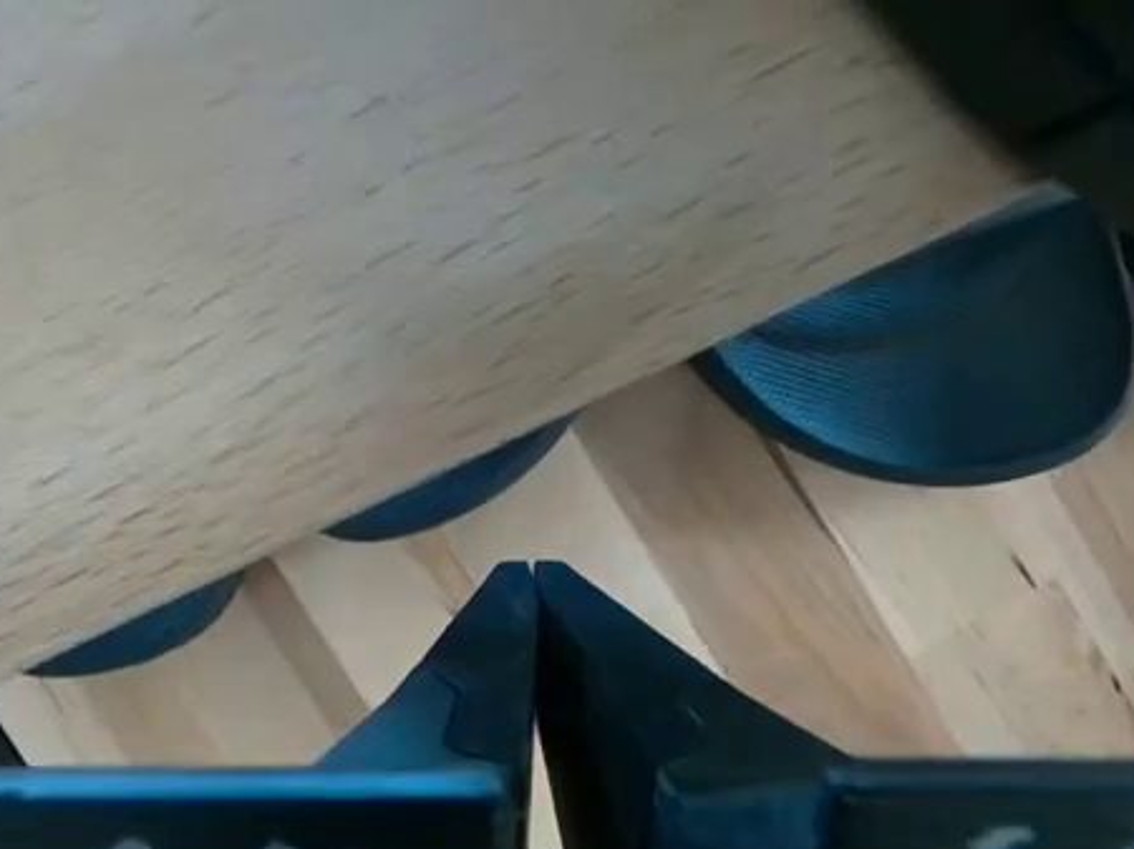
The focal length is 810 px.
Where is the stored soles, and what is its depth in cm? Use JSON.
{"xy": [926, 356], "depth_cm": 19.1}
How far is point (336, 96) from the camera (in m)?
0.071
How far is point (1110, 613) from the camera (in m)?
0.213
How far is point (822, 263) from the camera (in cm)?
7.3
